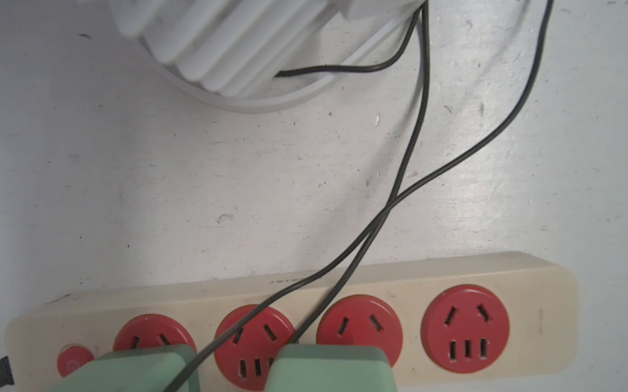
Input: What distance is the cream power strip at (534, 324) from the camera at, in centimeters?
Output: 14.2 centimeters
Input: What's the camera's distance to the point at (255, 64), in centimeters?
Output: 8.3 centimeters
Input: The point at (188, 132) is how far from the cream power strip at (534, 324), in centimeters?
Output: 17.5 centimeters
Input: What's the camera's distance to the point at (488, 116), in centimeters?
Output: 16.2 centimeters
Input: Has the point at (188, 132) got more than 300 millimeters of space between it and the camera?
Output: no
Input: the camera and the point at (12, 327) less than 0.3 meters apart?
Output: yes
